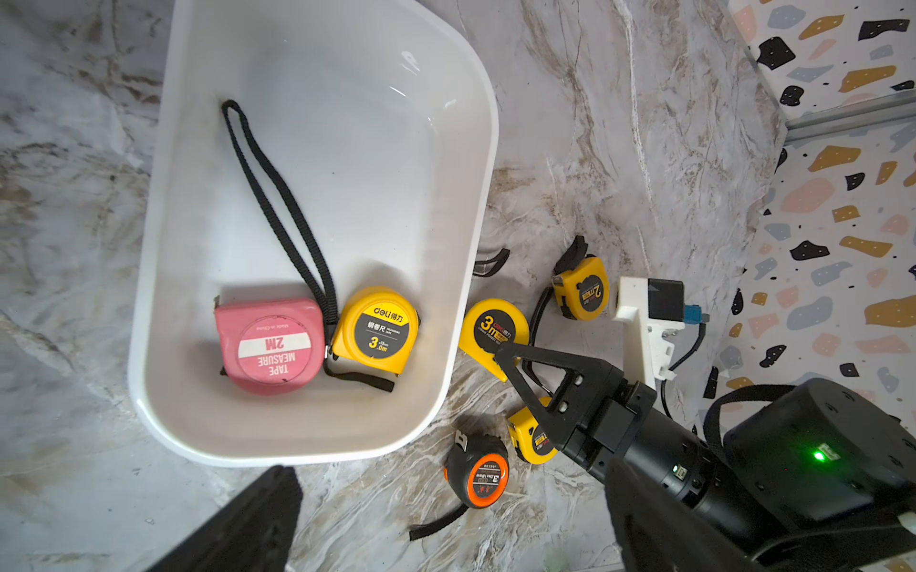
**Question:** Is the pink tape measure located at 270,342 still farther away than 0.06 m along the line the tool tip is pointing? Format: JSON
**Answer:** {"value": true}

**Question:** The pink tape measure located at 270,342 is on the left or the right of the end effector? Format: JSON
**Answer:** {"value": "left"}

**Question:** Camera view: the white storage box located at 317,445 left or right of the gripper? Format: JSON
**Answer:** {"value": "left"}

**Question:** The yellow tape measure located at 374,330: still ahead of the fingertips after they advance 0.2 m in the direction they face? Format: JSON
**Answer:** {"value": false}

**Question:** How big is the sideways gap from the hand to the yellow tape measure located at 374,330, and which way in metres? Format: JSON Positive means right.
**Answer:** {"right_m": -0.055}

